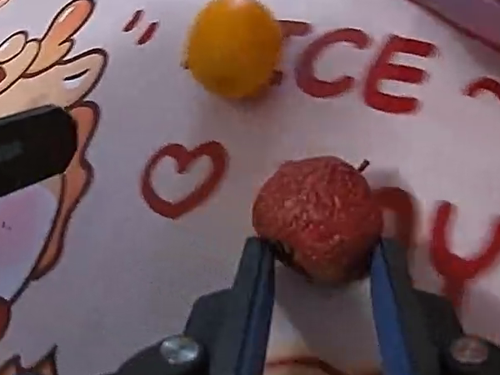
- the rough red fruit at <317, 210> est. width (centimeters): 3.0
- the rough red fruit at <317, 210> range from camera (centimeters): 11.6
